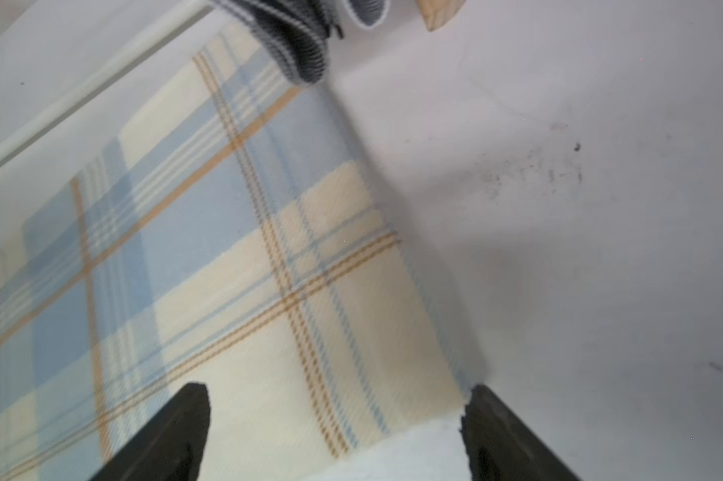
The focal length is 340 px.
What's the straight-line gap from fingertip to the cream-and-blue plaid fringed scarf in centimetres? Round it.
Distance from the claw tips to the cream-and-blue plaid fringed scarf is estimated at 12 centimeters.

